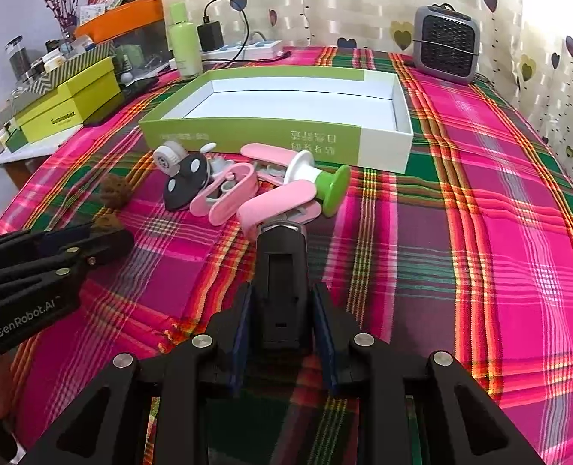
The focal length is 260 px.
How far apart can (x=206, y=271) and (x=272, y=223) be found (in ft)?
0.157

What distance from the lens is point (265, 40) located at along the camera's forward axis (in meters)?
0.495

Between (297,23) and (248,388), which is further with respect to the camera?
(297,23)

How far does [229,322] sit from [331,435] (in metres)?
0.067

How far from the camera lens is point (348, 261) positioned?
0.142m

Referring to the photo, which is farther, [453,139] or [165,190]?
[453,139]

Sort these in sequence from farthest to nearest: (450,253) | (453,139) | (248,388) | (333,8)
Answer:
(333,8), (453,139), (450,253), (248,388)

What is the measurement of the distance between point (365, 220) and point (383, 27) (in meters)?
0.571

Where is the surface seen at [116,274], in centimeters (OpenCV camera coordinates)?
(-11.2, 2.8, 14.7)

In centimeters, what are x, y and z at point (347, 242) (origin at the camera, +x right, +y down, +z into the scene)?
(3.5, 0.6, 15.0)

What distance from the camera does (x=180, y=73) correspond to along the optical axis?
39.1 cm

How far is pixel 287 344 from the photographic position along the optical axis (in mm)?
99

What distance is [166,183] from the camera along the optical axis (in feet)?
0.612

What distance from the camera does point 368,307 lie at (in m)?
0.123

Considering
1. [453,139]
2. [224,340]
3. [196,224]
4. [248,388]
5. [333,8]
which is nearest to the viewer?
[224,340]

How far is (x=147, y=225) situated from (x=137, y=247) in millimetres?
19

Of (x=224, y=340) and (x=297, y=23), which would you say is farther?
(x=297, y=23)

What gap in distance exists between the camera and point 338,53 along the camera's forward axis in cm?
43.6

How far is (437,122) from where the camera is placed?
0.772 feet

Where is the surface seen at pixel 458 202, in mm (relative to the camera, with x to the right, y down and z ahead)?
(125, -21, 161)

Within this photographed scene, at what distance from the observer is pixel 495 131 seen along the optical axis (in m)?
0.228

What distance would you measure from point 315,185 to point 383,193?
0.056m

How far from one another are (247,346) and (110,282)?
0.112 meters
